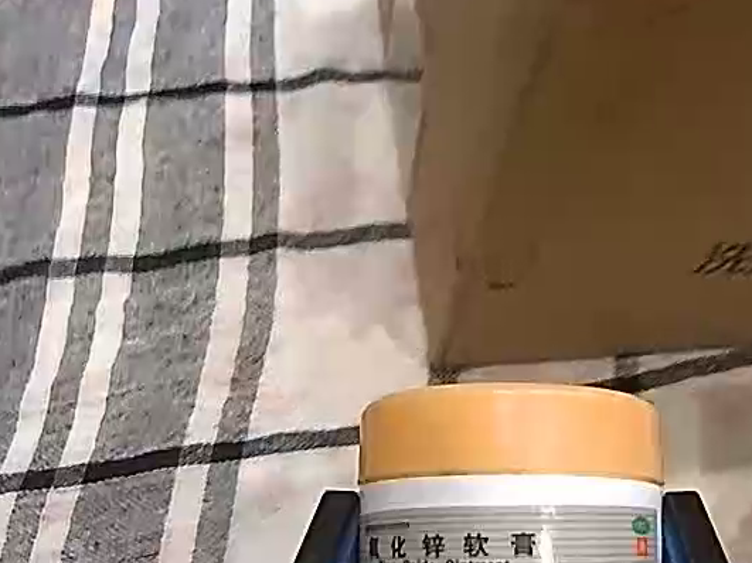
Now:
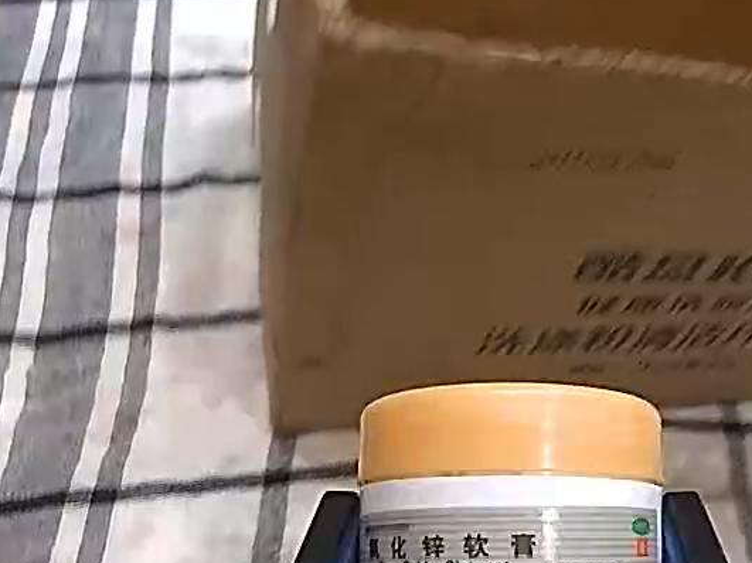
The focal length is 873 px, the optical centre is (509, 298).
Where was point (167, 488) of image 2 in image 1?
[306, 440]
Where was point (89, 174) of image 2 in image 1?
[188, 72]
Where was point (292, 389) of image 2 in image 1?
[469, 314]
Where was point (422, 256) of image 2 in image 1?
[673, 148]
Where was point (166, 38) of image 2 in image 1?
out of view
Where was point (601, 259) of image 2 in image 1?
out of view
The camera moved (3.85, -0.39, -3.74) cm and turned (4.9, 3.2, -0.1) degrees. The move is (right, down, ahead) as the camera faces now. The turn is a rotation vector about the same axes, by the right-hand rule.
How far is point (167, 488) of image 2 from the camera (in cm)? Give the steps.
Match in image 1: (306, 440)
Lens distortion: too large to triangulate
Depth: about 23.3 cm
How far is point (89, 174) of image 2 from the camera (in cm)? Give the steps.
Match in image 1: (188, 72)
Lens distortion: too large to triangulate
Depth: about 28.6 cm
